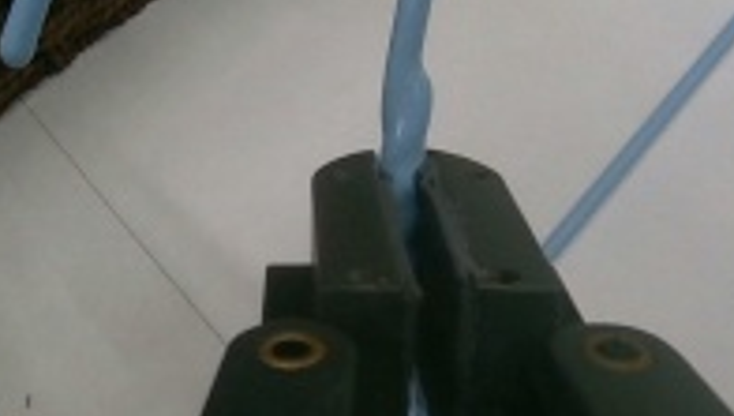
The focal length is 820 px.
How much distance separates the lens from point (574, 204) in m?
0.219

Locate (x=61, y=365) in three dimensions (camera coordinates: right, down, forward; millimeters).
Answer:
(-81, 41, 211)

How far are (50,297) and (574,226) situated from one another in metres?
0.143

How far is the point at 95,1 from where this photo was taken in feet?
0.837

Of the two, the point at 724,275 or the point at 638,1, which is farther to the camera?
the point at 638,1

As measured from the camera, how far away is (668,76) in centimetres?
23.5

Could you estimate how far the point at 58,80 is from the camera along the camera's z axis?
10.24 inches

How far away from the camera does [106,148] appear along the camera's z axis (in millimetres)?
245

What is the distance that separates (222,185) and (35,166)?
0.061 metres

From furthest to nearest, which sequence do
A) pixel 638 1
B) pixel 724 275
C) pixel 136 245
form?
pixel 638 1 → pixel 136 245 → pixel 724 275

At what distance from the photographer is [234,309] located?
0.701 ft

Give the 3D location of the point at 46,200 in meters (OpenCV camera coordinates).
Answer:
(-0.096, -0.002, 0.238)

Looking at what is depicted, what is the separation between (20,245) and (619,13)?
0.191m

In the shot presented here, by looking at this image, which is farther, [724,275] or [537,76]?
[537,76]

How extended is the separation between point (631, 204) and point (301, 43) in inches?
4.37

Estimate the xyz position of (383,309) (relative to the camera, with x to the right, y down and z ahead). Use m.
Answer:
(0.001, 0.009, 0.072)

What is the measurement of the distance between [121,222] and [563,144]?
4.98 inches

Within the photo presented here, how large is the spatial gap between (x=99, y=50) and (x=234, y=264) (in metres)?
0.096

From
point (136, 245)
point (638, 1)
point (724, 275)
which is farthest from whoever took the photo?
point (638, 1)

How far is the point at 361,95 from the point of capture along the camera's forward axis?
0.244 metres

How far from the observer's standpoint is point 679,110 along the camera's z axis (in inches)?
9.00

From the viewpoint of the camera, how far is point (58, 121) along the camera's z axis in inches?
9.92

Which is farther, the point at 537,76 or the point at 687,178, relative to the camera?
the point at 537,76
